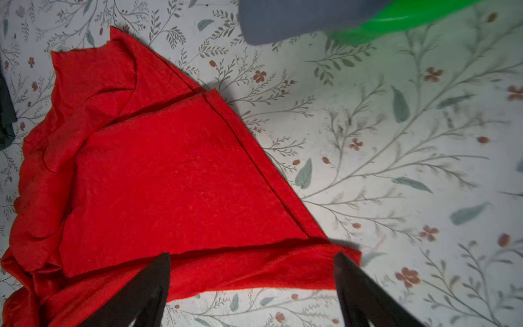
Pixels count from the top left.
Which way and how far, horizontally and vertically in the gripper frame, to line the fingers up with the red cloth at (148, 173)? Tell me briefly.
Move the gripper 14.6 cm left and 4.7 cm down.
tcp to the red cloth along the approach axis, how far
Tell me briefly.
Roughly 16.6 cm.
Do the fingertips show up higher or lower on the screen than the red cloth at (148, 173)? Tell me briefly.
The fingertips are lower in the image.
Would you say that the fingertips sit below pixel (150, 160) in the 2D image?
Yes.
